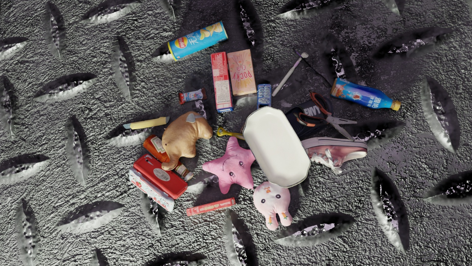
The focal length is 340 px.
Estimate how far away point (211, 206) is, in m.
1.108
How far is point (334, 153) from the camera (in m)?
1.034
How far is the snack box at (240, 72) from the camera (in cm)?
120.3
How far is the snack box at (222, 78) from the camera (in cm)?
119.2
